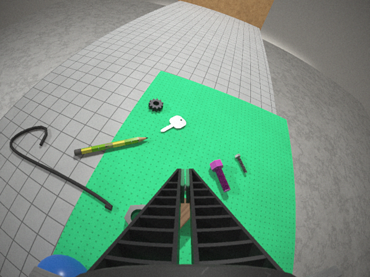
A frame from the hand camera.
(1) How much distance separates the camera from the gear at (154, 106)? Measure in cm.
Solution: 34 cm
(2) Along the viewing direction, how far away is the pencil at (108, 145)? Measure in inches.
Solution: 10 in
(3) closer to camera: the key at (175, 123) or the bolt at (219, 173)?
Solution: The bolt
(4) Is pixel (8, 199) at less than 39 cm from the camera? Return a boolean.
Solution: True
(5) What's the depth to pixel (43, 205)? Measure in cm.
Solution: 19 cm
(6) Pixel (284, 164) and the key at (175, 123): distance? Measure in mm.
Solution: 232 mm
